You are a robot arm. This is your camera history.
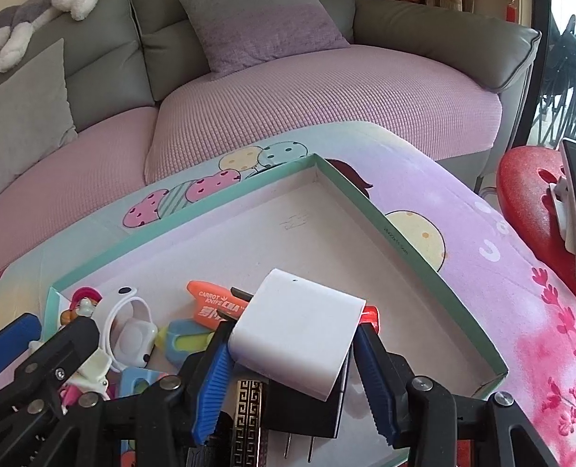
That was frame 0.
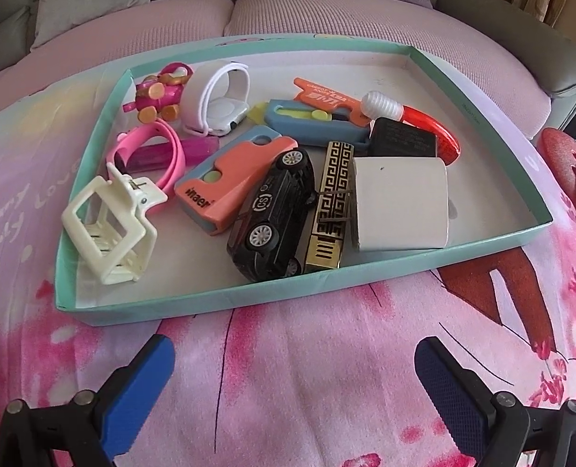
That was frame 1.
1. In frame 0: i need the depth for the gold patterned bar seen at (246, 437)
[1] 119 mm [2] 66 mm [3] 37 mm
[1]
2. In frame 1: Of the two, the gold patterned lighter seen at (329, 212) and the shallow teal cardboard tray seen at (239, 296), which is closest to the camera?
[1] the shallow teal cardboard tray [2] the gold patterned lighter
[1]
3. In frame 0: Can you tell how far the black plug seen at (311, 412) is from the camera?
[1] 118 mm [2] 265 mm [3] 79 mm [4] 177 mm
[1]
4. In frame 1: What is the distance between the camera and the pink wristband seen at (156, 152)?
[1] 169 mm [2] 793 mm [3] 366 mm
[1]
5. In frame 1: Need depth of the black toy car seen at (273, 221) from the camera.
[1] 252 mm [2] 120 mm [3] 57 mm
[2]
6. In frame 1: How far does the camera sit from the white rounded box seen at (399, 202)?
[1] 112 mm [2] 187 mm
[1]
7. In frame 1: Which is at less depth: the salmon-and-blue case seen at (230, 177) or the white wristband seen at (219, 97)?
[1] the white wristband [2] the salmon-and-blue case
[2]
